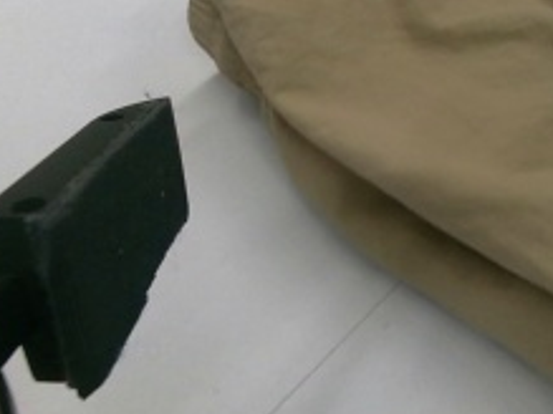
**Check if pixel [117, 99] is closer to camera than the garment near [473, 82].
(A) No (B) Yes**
(A) No

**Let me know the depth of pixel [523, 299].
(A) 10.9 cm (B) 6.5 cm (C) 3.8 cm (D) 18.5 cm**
(D) 18.5 cm

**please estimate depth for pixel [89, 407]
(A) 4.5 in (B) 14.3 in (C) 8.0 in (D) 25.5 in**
(C) 8.0 in

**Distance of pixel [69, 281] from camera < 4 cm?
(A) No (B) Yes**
(A) No

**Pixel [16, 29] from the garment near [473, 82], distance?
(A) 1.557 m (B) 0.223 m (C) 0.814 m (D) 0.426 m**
(B) 0.223 m

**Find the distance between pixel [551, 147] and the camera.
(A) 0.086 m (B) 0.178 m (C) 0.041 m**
(B) 0.178 m

